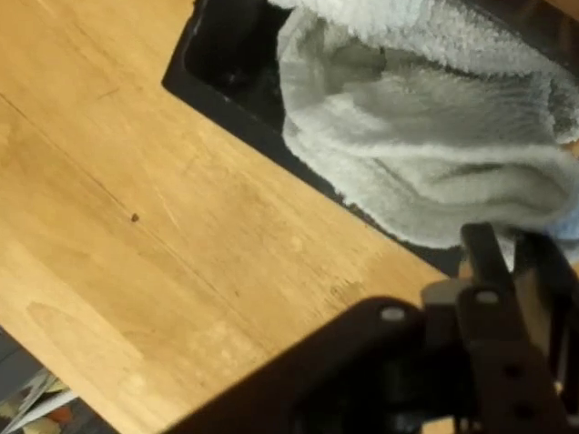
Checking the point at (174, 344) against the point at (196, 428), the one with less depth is the point at (196, 428).
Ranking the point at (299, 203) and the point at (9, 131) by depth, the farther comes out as the point at (9, 131).
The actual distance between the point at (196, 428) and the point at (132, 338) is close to 15.2 in.
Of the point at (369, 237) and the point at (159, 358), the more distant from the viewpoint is the point at (159, 358).
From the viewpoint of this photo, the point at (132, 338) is 18.5 in away.
